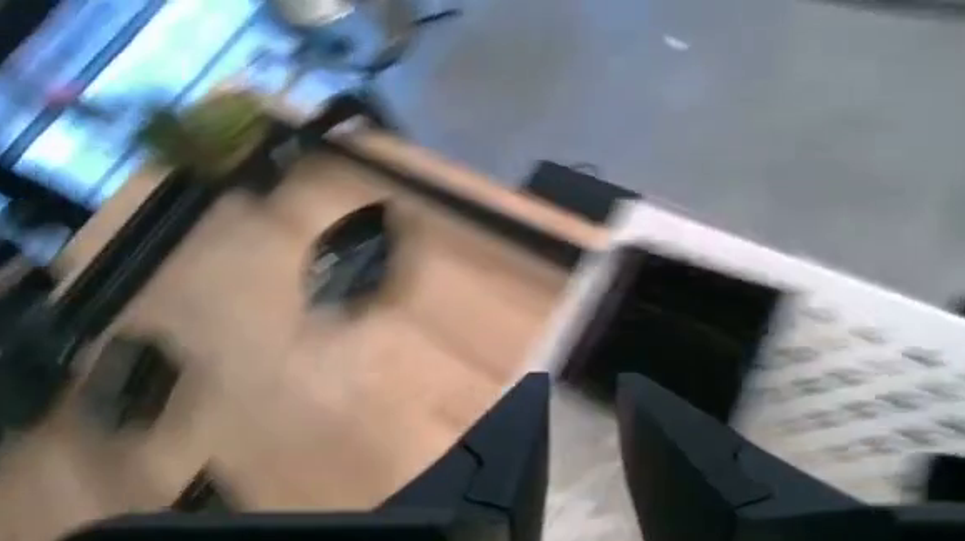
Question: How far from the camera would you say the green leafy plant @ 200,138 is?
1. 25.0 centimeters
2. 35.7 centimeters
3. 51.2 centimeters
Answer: 3

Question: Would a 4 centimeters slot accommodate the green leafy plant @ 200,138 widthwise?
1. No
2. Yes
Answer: 1

